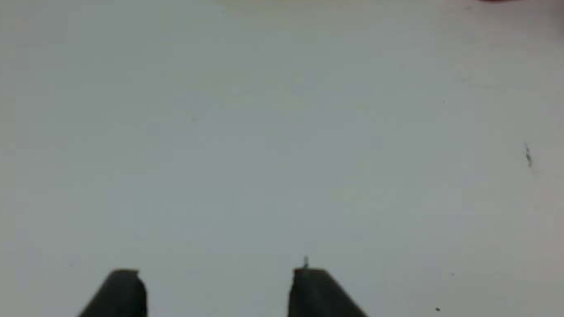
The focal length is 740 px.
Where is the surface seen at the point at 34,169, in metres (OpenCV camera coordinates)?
(-0.122, 0.006, 0.355)

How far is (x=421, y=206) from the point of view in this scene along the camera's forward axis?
1.087ft

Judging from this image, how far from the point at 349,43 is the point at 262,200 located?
140mm

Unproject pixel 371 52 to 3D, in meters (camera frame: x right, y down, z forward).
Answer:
(0.051, -0.061, 0.429)

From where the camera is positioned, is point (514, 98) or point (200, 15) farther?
point (200, 15)

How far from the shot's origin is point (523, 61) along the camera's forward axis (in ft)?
1.36

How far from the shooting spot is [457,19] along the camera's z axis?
0.45m

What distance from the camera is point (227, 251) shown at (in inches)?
12.27

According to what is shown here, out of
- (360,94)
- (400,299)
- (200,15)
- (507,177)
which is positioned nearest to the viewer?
(400,299)

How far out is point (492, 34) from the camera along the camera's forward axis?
0.44m

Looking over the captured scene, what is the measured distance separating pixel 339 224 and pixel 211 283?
0.204 feet

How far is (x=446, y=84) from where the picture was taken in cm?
40.2

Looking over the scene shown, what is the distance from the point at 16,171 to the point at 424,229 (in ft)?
0.64

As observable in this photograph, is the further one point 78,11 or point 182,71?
point 78,11

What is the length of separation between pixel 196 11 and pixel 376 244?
225mm

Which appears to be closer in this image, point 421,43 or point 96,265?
point 96,265

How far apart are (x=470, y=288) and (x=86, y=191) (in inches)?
6.82

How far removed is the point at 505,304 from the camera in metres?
0.29

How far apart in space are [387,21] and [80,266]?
24.5cm

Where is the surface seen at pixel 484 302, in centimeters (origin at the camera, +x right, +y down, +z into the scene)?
(7.5, 5.4, 29.0)

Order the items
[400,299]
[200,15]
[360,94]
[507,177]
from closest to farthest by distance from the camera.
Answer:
[400,299] → [507,177] → [360,94] → [200,15]

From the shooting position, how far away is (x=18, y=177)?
0.35 meters

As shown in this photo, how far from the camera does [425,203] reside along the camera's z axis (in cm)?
33.2
